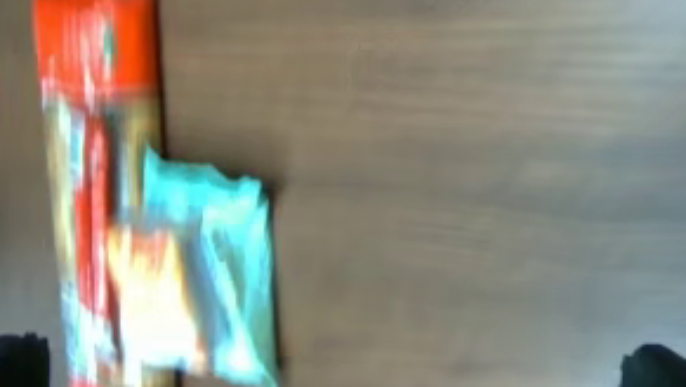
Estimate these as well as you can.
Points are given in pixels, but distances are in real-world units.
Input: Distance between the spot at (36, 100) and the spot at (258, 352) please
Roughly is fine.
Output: 23 centimeters
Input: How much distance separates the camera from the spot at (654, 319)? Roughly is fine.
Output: 31 centimeters
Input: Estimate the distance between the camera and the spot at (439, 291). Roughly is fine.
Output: 36 centimeters
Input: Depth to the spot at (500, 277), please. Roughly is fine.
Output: 34 centimeters
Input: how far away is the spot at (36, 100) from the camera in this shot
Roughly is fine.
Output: 50 centimeters
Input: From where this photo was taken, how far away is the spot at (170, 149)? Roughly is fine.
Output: 44 centimeters
